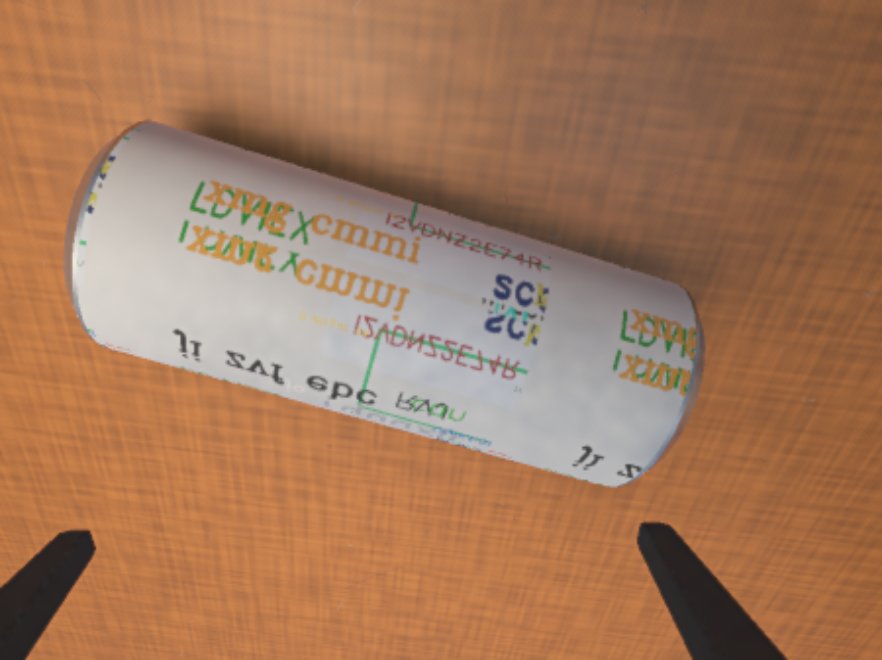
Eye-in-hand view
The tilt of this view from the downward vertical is 27°.
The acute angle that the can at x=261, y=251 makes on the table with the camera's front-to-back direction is 78°.
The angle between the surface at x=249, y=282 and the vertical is 67°.
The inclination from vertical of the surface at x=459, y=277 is 39°.
